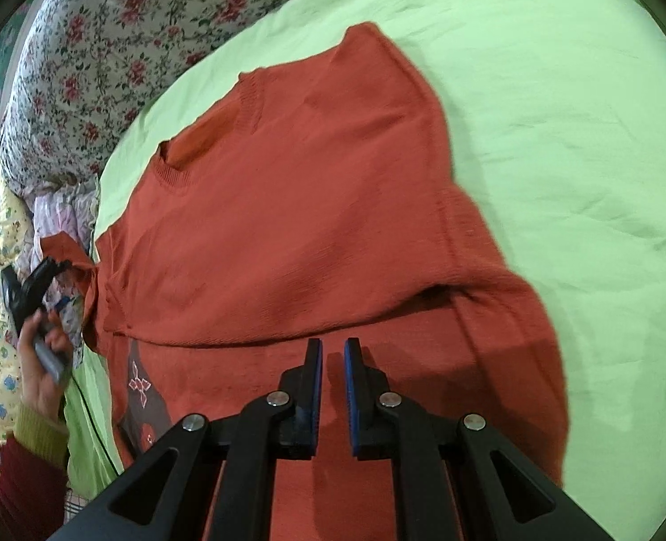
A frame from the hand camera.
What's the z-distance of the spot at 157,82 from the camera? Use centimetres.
Depth: 28.3 centimetres.
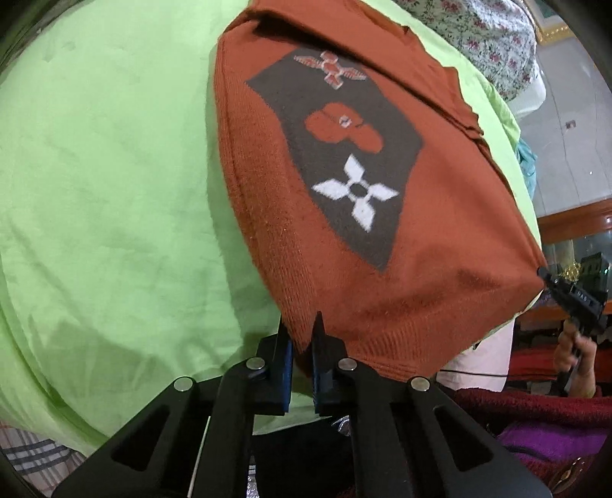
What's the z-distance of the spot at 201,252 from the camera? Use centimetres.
Depth: 12.7 centimetres.
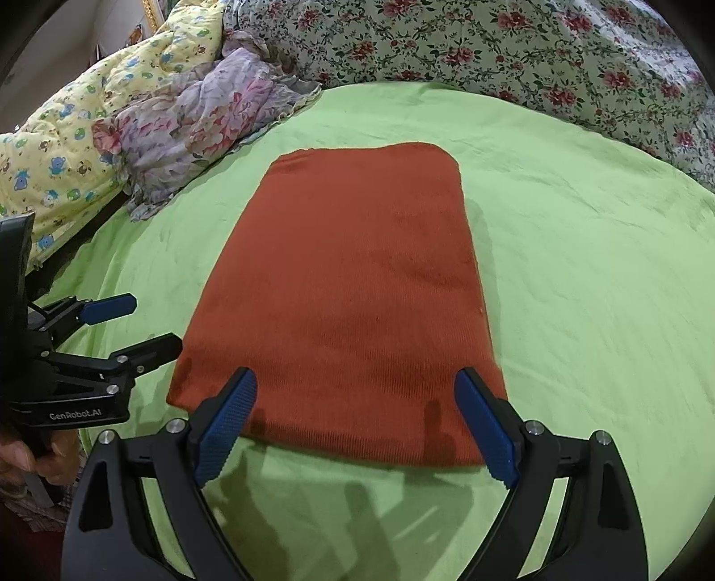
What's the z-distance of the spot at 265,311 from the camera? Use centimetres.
Depth: 18.5 centimetres.
